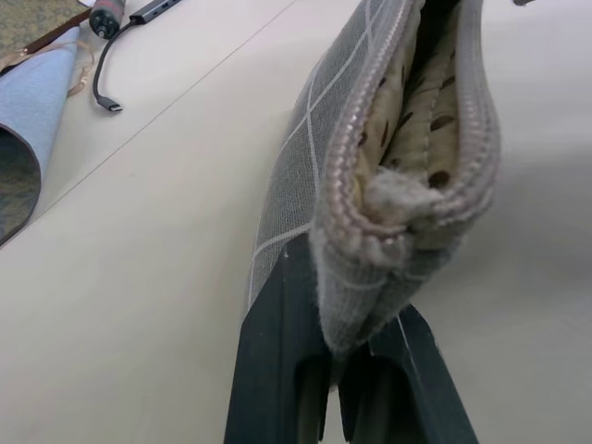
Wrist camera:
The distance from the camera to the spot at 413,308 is 6.8 cm.
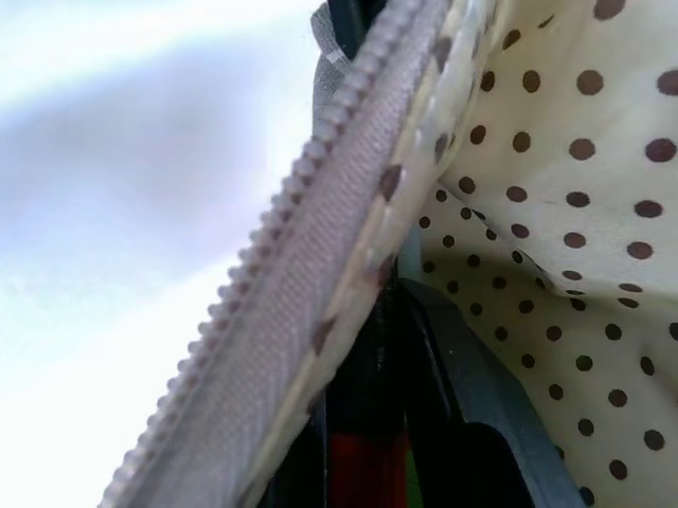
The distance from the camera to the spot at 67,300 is 17.8 cm.
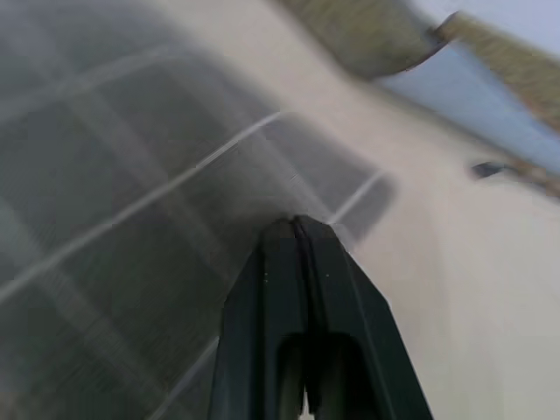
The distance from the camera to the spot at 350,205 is 11.6 cm.
